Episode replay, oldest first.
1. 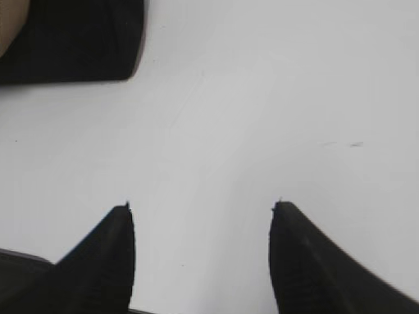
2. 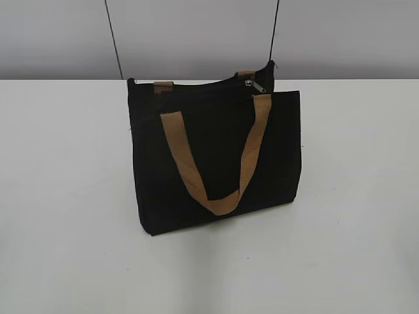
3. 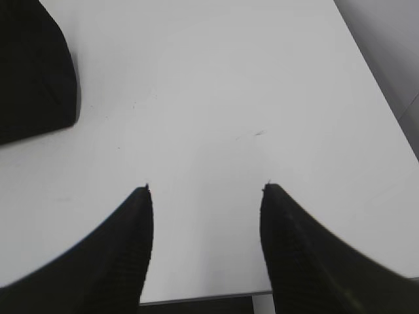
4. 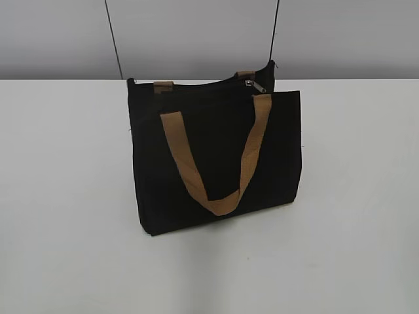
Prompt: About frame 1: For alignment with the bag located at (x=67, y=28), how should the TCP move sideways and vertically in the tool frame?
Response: 11.4 centimetres to the left, 2.6 centimetres up.

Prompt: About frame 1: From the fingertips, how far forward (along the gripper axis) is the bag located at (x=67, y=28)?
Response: About 26.9 centimetres.

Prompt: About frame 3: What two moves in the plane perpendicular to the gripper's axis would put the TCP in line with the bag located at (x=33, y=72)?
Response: 17.3 centimetres to the left, 0.5 centimetres up.

